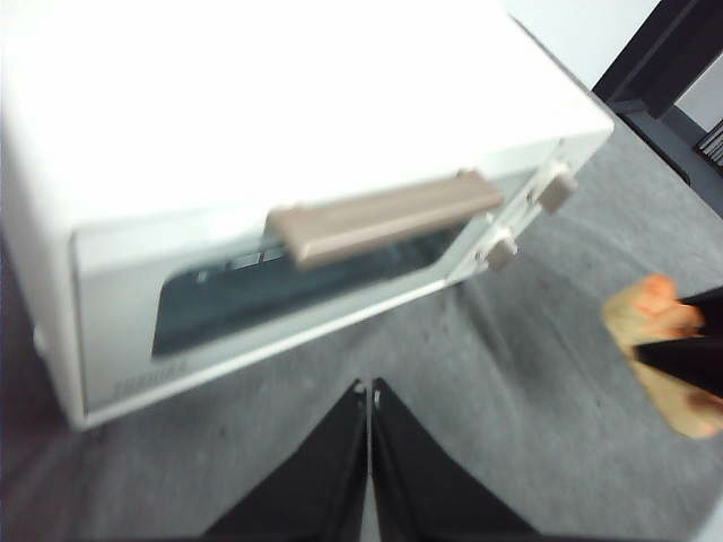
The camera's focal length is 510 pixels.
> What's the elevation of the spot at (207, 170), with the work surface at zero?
204 millimeters
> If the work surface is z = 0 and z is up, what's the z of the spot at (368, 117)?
205 millimeters
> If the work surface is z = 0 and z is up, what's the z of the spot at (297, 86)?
205 millimeters
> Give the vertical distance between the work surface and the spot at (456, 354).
0 millimeters
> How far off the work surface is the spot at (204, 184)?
203 millimeters
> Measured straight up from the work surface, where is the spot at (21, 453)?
0 millimeters
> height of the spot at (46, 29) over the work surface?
206 millimeters
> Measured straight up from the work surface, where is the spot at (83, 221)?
200 millimeters
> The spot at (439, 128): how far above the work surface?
204 millimeters
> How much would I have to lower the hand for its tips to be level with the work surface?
244 millimeters
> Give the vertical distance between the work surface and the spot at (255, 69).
206 millimeters
